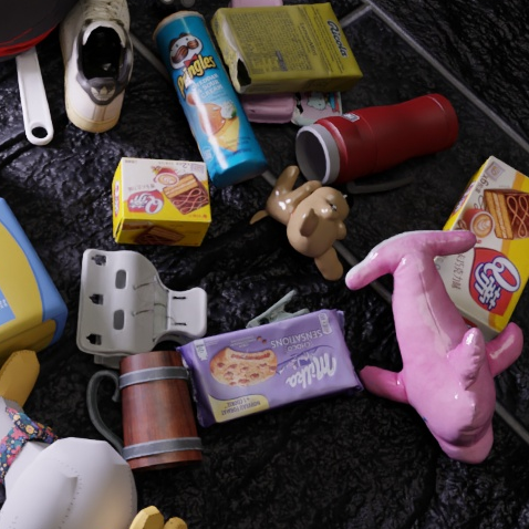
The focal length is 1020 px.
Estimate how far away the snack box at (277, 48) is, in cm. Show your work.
Opposite edges: (220, 52), (350, 46)
Real size ≈ 16.6 cm
Size in pixels = √((350 - 220)² + (52 - 46)²) = 130 px
Depth = focal length · real size / size in pixels = 1020 · 16.6 / 130 = 130.2 cm
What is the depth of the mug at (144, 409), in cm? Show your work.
Opposite edges: (146, 352), (146, 469)
Real size ≈ 12.2 cm
Size in pixels = 469 - 352 = 117 px
Depth = focal length · real size / size in pixels = 1020 · 12.2 / 117 = 106.4 cm
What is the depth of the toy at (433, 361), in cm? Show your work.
Opposite edges: (454, 230), (455, 460)
Real size ≈ 25.0 cm
Size in pixels = √((455 - 454)² + (460 - 230)²) = 230 px
Depth = focal length · real size / size in pixels = 1020 · 25.0 / 230 = 110.9 cm
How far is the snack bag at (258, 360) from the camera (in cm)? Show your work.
Opposite edges: (193, 385), (347, 345)
Real size ≈ 17.5 cm
Size in pixels = √((347 - 193)² + (385 - 345)²) = 159 px
Depth = focal length · real size / size in pixels = 1020 · 17.5 / 159 = 112.3 cm
